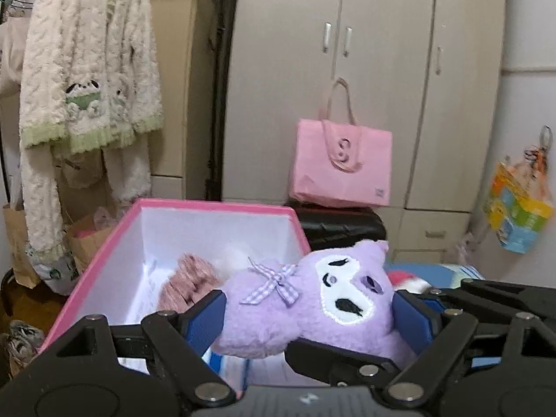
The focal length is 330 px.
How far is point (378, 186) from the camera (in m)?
1.051
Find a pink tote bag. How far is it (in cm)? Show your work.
Pixel: (343, 162)
Endpoints: (297, 140), (391, 146)
Size in the image = √((391 − 297)² + (146 − 140)²) = 94 px
Real size ≈ 31.3 cm
Distance = focal length × real size ÷ size in the image = 330 × 31.3 ÷ 94 = 109.9 cm
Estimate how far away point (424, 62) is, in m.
1.051
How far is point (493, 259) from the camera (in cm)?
115.6
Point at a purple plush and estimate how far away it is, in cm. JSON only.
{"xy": [334, 298], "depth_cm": 14.7}
